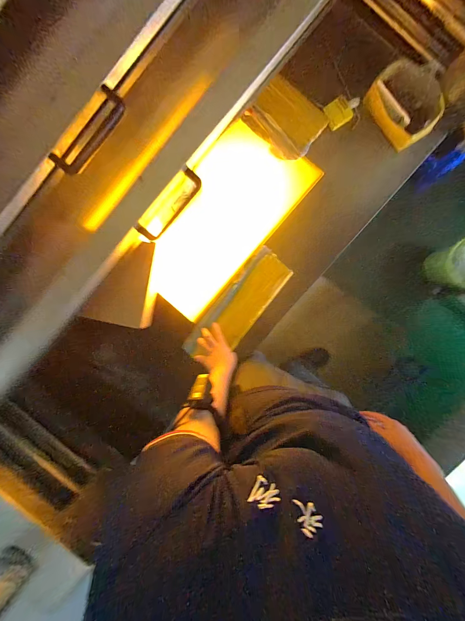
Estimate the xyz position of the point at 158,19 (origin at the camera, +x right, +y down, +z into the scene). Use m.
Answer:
(-0.154, -0.604, 0.517)

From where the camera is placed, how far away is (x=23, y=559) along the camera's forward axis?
559 mm

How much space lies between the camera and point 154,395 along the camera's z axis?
887 millimetres

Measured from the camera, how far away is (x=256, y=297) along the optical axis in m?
0.79

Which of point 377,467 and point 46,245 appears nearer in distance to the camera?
point 377,467

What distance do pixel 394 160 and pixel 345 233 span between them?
274 millimetres

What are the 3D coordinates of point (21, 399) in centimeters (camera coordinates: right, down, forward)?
(-58.4, 24.5, 68.9)

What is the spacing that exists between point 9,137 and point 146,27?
1.385 feet

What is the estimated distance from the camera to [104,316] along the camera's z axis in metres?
0.71

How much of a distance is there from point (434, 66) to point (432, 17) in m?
0.09

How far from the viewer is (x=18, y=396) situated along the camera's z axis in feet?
2.24

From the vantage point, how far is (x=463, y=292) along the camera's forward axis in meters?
1.42

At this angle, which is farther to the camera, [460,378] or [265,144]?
[460,378]

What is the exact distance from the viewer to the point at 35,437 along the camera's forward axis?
0.69m

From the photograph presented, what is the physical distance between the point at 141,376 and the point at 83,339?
22.4 centimetres

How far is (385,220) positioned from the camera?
1677 millimetres

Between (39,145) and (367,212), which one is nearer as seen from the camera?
(39,145)

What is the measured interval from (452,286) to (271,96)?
1401 mm

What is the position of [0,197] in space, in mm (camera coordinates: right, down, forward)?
(-600, -291, 644)

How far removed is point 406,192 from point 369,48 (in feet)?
3.67

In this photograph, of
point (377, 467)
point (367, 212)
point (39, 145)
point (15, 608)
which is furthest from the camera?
point (367, 212)

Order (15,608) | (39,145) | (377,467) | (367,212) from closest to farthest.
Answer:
(377,467) → (15,608) → (39,145) → (367,212)

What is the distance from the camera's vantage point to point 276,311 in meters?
1.22
